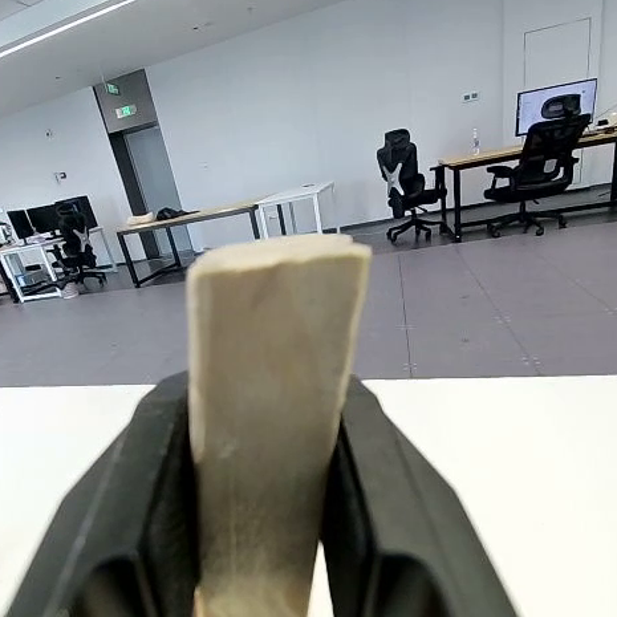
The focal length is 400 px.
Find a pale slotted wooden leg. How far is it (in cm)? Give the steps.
Position in the image: (274, 305)
Endpoints: (190, 425), (337, 425)
Size in pixels = 337 - 190 = 147 px
Real size ≈ 2.3 cm
Distance from the camera = focal length × real size / size in pixels = 400 × 2.3 / 147 = 6.3 cm
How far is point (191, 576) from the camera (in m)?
0.07
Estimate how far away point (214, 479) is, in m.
0.07
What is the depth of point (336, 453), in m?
0.07
